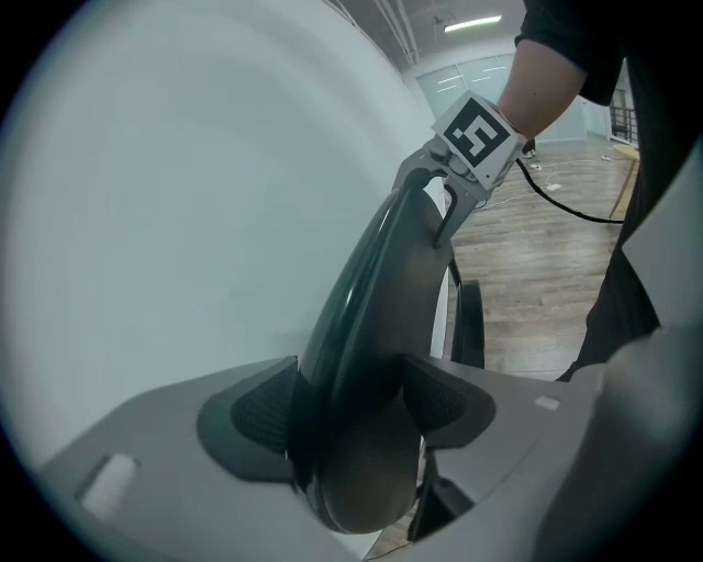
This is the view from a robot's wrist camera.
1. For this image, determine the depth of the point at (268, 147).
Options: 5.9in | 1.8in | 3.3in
5.9in
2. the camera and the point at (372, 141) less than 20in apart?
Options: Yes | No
Yes
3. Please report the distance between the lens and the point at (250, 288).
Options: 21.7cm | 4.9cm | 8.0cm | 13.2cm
13.2cm
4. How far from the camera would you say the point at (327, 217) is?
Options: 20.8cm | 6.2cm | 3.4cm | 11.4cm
20.8cm
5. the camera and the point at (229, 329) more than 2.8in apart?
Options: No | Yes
Yes
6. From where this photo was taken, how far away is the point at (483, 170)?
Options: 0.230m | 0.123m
0.123m
